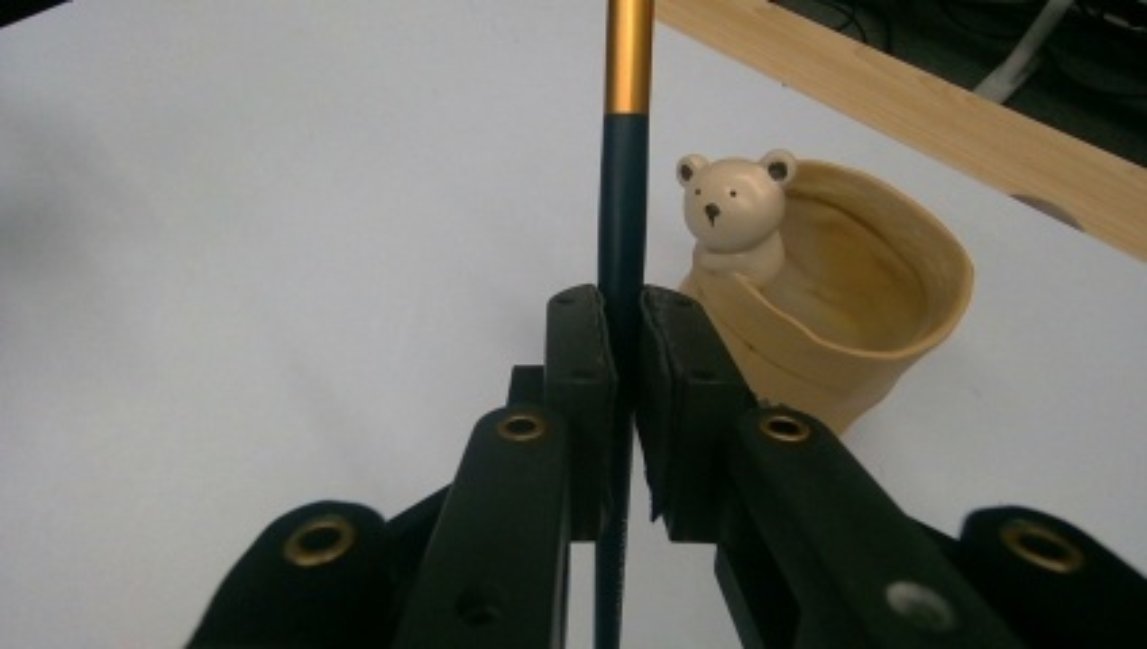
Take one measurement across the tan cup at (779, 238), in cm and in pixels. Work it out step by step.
True size: about 8.2 cm
Opposite edges: (696, 155), (907, 366)
Size in pixels = sqrt((907 - 696)^2 + (366 - 155)^2) = 298 px
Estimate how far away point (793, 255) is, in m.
0.23
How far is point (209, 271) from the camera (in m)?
0.27
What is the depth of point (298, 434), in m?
0.23
